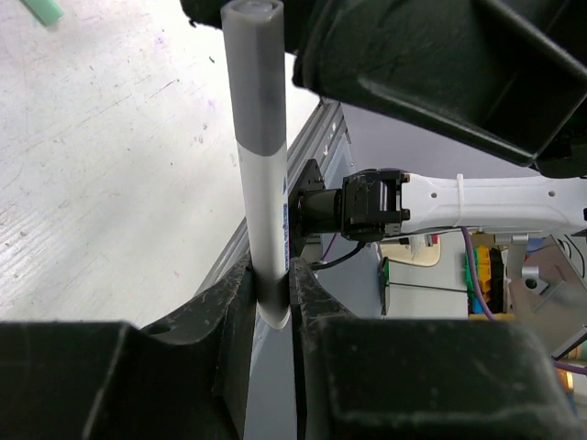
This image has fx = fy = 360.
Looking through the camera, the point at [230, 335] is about 7.8 cm away.
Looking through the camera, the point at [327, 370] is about 3.3 cm away.
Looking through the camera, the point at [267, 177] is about 9.0 cm away.
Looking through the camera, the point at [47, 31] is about 21.9 cm away.
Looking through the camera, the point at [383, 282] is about 95.8 cm away.
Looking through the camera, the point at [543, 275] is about 84.2 cm away.
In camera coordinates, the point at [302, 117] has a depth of 55.8 cm.
